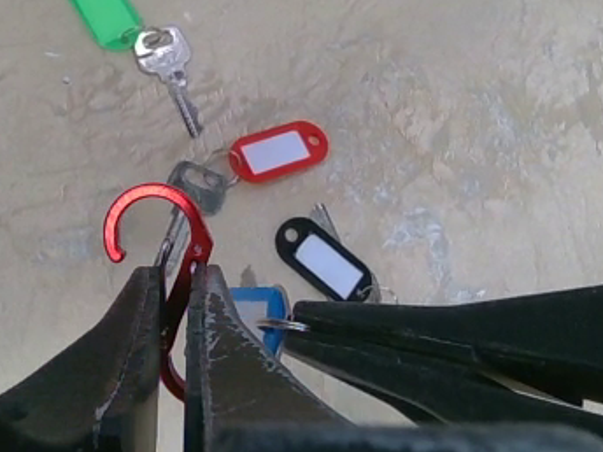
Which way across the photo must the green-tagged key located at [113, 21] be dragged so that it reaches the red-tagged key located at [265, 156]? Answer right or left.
Right.
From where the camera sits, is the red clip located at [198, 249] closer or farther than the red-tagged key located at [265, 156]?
Closer.
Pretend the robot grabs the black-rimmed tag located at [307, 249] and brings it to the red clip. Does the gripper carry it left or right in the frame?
Left.
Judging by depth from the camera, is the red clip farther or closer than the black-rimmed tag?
Closer.
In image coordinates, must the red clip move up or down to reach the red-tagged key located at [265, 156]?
Up.
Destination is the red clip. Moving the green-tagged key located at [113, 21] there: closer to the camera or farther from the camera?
Closer.
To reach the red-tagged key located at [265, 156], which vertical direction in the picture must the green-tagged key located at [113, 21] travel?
Down.
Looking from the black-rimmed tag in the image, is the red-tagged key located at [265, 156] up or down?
Up.
